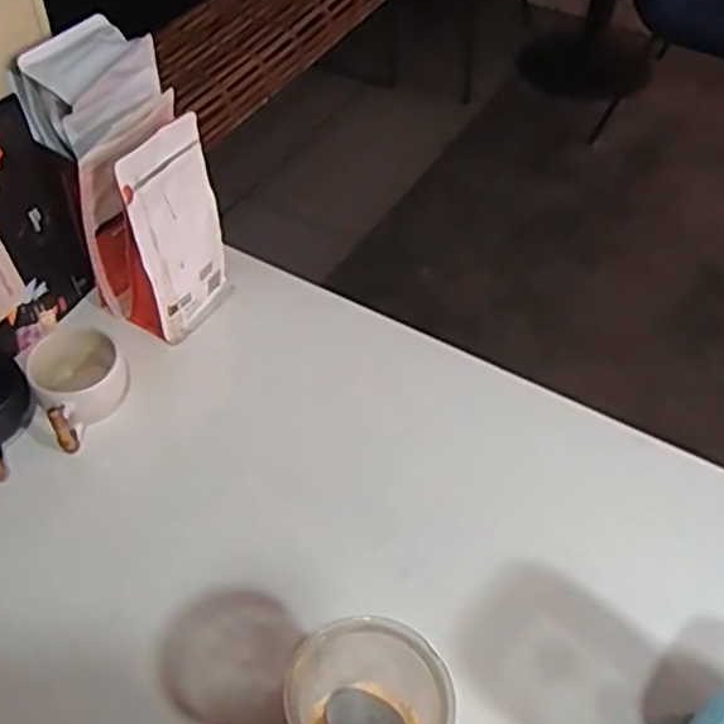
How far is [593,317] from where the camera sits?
1.965m

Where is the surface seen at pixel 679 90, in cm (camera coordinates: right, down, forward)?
(79.0, -68.7, 211.6)

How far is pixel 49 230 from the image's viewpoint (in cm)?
67.1

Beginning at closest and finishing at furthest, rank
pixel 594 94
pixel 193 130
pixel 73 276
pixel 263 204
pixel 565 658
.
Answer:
pixel 565 658 < pixel 193 130 < pixel 73 276 < pixel 263 204 < pixel 594 94

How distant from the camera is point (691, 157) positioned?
6.856 feet

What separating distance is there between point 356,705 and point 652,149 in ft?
6.366

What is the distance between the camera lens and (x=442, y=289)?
1962 millimetres

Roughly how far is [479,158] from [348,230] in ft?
1.273

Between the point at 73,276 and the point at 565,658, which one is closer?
the point at 565,658

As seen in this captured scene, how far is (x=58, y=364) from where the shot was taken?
25.69 inches

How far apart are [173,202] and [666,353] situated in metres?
1.536

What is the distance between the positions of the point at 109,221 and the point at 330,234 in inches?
58.47

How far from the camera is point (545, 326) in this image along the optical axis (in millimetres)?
1958

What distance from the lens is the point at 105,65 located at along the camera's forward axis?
0.617 metres

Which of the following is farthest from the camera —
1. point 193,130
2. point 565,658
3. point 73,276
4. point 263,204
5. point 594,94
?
point 594,94

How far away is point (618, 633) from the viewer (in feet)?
1.861

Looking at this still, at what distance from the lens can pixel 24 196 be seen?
0.636 meters

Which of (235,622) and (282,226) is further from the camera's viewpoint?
(282,226)

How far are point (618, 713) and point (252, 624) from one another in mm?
245

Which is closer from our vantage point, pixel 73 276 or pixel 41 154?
pixel 41 154

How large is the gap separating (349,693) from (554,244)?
168.3 centimetres

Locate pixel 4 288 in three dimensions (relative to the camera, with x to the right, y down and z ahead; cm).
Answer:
(-30.1, -6.2, 64.6)

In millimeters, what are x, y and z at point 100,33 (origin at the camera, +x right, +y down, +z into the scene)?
(-214, -269, 635)
